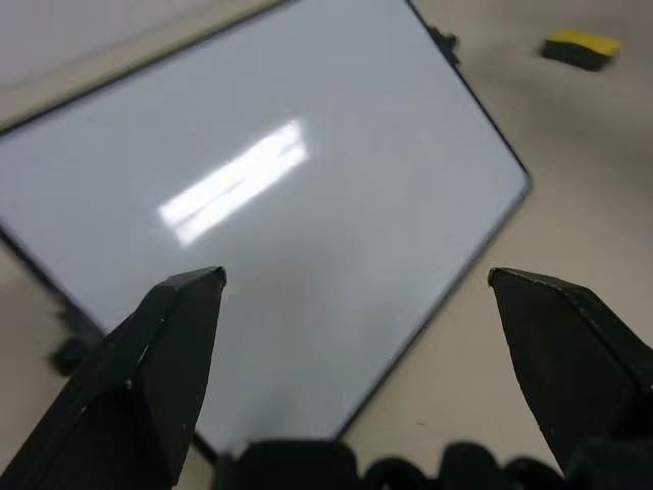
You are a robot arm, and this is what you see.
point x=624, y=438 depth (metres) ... 0.061
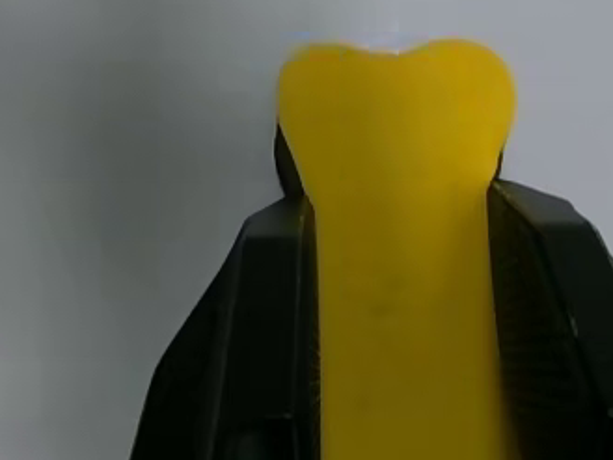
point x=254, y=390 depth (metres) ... 0.066
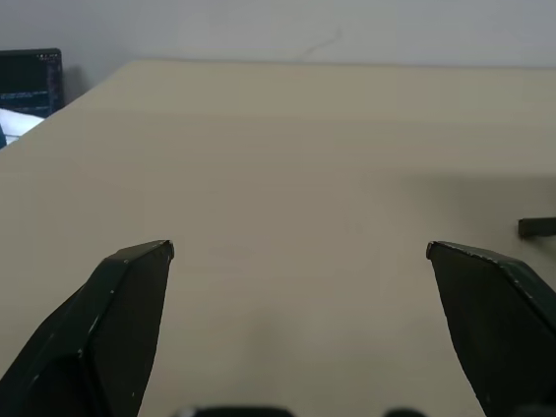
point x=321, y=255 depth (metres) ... 0.208
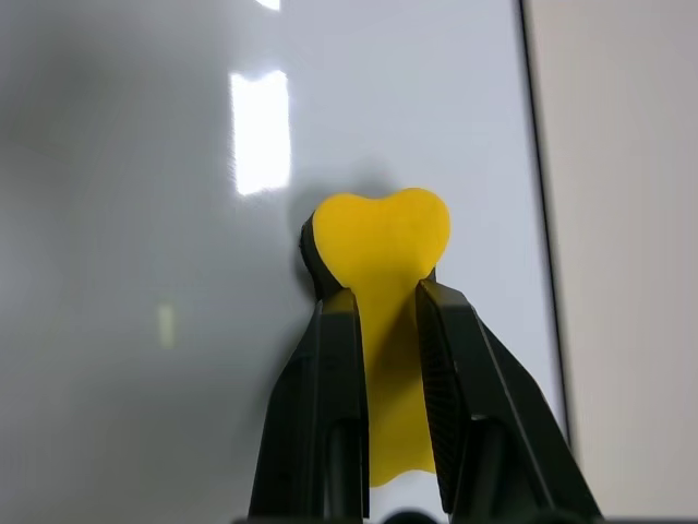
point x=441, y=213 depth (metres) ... 0.102
